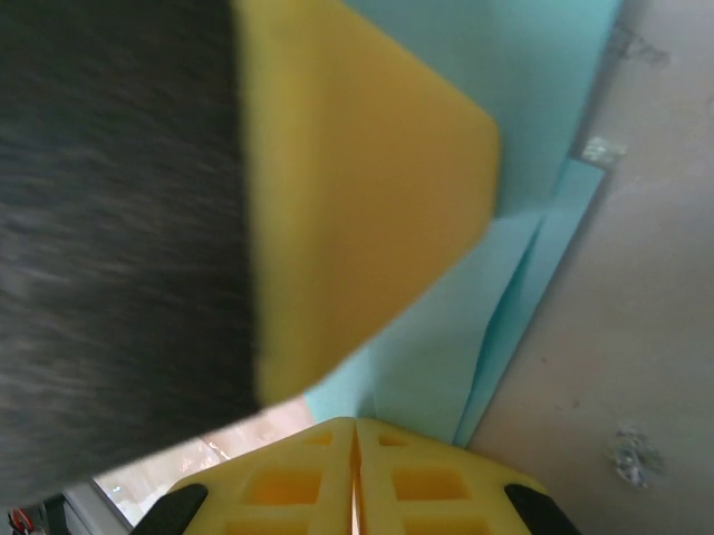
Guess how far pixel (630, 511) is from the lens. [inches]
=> Somewhere near 2.4 inches.
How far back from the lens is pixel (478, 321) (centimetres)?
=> 7.1 centimetres or so.
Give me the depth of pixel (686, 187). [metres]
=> The depth is 0.051 metres.
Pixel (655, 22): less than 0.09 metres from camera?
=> Yes.
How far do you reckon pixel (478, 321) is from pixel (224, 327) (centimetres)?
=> Around 5.1 centimetres.
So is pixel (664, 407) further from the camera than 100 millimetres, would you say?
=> No.
